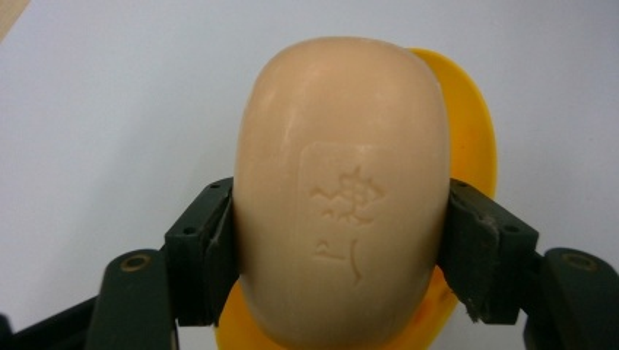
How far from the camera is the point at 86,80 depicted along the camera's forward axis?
0.208 meters

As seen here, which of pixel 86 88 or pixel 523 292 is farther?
pixel 86 88

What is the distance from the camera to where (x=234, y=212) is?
0.288 ft

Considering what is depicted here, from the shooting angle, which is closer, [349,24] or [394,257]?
[394,257]

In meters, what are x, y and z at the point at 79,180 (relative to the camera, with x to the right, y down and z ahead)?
(-0.136, 0.003, 0.186)

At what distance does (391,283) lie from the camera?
0.080 m

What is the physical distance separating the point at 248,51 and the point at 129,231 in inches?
5.09

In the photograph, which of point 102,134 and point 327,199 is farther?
point 102,134

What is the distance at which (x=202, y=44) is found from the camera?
209 mm

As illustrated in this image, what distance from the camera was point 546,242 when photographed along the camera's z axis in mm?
153

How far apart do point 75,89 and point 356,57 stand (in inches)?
8.38

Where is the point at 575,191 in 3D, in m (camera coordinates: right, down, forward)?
(0.134, 0.008, 0.159)

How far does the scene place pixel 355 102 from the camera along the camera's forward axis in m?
0.074

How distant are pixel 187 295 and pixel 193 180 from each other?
0.118m

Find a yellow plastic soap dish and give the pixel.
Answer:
(470,131)

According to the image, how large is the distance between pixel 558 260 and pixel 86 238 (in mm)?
208

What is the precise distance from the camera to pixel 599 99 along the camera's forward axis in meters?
0.172

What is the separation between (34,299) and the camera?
16.7 cm
